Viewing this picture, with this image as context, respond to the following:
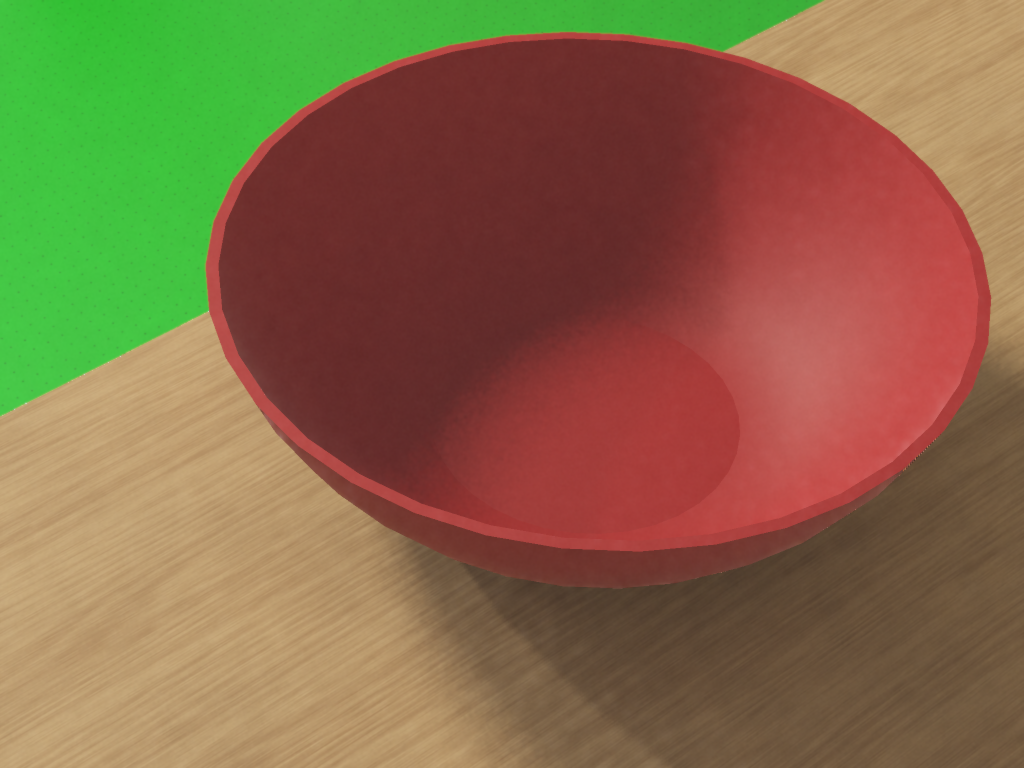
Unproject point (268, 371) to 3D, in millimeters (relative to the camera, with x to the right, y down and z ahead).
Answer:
(-57, -3, 527)

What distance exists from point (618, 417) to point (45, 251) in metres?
1.248

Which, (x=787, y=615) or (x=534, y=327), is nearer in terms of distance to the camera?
(x=787, y=615)

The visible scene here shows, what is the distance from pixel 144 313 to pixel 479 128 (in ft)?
3.728

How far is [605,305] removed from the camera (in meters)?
0.596

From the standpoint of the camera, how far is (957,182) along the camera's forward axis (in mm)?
646

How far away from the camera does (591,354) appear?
583mm

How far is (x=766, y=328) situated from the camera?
0.583 m

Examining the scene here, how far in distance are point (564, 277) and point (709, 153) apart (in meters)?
0.051

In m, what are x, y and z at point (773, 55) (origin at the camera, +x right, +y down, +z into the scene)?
(0.080, -0.101, 0.688)

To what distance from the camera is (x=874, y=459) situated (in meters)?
0.522

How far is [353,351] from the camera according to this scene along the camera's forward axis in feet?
1.858

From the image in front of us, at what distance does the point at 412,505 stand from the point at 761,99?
0.177m

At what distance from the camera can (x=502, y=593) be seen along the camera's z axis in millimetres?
529

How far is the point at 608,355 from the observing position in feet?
1.913

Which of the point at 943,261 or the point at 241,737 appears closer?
the point at 241,737

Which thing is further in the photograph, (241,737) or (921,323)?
(921,323)
